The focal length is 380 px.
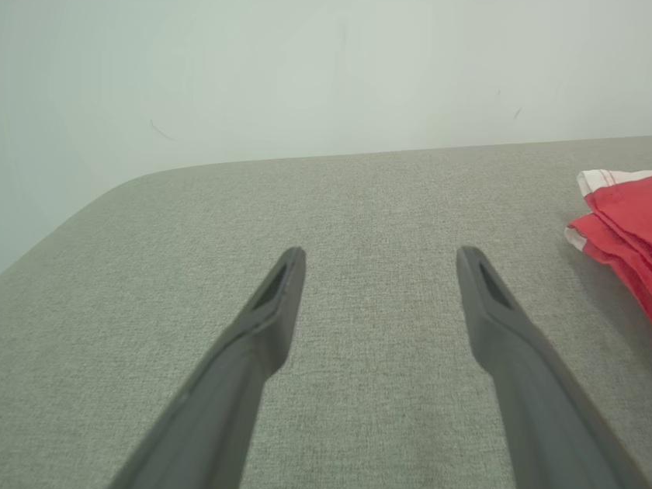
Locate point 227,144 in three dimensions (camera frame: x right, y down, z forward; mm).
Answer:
(-164, -168, 658)

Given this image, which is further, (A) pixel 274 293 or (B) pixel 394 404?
(B) pixel 394 404

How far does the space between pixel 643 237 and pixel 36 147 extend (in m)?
0.85

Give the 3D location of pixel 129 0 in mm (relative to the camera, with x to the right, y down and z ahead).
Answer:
(-280, -349, 559)

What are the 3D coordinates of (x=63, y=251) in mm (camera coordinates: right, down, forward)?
(-252, 7, 388)

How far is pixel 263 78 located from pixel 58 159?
38.8cm

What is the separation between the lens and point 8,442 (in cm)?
22.1

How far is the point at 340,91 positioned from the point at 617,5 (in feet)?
1.44

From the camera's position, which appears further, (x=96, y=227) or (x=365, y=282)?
(x=96, y=227)

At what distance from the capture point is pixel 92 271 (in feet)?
1.12

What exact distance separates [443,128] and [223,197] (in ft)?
1.29

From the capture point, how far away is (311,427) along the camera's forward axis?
7.72 inches

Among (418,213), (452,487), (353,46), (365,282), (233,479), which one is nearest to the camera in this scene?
(233,479)

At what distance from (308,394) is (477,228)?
0.607ft

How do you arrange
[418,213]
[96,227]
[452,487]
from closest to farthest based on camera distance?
[452,487]
[418,213]
[96,227]

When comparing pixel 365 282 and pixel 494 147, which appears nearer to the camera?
pixel 365 282

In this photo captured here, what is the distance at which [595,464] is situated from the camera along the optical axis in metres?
0.05

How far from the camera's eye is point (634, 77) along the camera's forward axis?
1.764ft

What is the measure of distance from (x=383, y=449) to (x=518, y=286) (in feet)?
0.45

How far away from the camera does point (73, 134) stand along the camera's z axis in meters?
0.67

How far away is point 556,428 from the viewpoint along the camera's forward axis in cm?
5.7

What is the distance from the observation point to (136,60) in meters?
0.60

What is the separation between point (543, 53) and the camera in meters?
0.54
